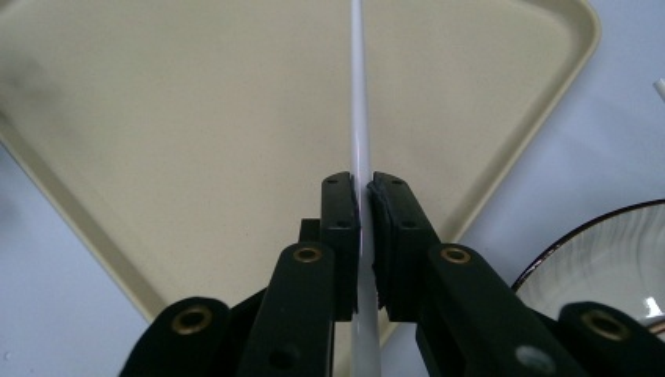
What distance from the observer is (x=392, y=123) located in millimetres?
235

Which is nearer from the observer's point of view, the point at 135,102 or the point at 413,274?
the point at 413,274

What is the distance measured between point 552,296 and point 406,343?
0.265 feet

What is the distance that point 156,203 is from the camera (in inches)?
9.38

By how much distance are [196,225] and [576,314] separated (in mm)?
216

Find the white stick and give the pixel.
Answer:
[359,118]

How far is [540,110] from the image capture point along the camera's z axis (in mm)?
221

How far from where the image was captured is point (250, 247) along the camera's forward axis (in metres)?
0.22

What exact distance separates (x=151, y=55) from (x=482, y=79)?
269 millimetres

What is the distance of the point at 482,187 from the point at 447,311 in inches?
6.42

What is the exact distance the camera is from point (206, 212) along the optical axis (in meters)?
0.23

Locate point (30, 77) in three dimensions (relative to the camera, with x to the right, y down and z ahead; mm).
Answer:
(-265, -97, 298)

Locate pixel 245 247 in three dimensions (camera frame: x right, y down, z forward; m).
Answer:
(-0.056, 0.038, 0.219)

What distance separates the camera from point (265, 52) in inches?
10.87

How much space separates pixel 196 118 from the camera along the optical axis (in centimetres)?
26.1

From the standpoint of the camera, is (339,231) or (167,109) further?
(167,109)

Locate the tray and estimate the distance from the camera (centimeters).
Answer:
(157, 142), 25.7 centimeters

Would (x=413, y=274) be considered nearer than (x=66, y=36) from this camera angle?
Yes

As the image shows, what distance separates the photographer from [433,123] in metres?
0.23
